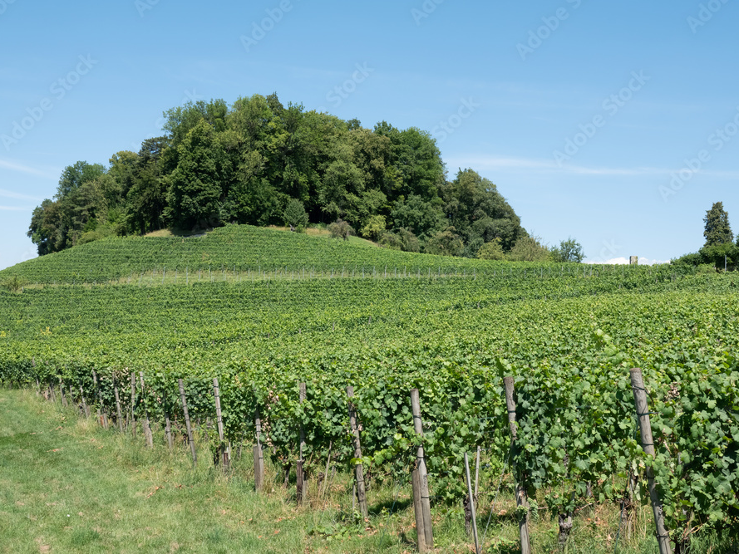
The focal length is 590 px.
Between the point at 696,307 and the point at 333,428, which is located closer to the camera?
the point at 333,428

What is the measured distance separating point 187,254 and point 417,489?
6466cm

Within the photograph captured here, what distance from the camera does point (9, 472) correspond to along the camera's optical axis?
1110cm

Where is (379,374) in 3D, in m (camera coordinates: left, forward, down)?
(-0.15, 9.09, 1.51)

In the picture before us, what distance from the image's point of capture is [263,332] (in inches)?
1338

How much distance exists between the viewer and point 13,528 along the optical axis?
7.96 metres

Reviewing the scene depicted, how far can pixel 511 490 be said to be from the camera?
7691mm

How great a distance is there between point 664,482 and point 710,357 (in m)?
3.39

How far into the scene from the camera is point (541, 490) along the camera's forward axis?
7389mm

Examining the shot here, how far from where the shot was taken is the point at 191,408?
1250 centimetres

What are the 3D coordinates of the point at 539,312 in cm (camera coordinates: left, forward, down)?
(-698, 2413, 147)

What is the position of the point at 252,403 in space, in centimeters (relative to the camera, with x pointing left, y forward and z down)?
(203, 1020, 219)

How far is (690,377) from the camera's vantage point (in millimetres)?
5251

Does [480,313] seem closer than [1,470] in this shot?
No

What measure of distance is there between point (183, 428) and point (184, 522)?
5.12 m

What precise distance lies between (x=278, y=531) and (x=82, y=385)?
13.3 meters

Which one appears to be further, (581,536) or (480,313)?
(480,313)

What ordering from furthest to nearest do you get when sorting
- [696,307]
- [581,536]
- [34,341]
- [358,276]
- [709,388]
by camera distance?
[358,276], [34,341], [696,307], [581,536], [709,388]

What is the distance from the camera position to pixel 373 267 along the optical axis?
6112 centimetres

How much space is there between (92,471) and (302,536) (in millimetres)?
6070

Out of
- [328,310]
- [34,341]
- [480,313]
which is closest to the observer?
[480,313]

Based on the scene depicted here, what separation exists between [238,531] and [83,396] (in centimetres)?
1267

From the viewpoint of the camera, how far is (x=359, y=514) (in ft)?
24.6
